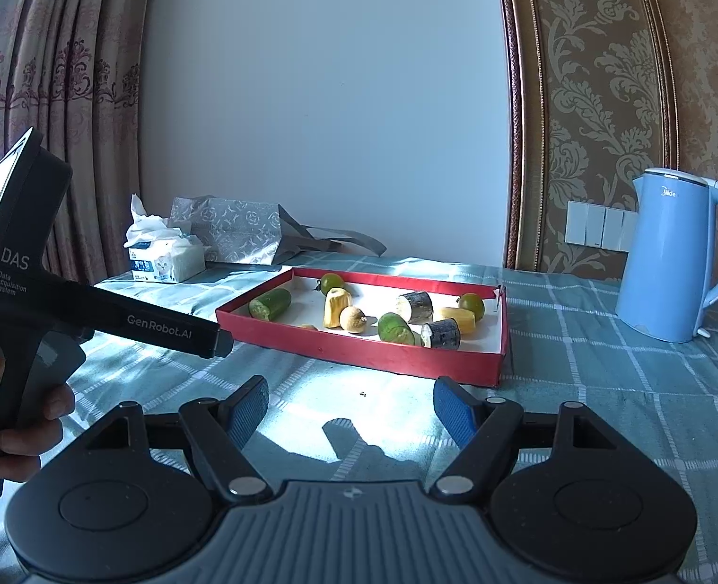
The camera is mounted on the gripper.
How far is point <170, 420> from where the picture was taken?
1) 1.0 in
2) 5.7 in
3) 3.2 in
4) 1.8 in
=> 3
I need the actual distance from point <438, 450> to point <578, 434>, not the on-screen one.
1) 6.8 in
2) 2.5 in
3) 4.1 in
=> 1
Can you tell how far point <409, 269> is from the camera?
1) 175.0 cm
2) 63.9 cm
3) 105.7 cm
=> 2
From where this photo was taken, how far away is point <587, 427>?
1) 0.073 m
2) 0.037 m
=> 1
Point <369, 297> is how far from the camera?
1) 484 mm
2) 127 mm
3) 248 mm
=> 1
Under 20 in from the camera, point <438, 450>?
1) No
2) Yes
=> 2
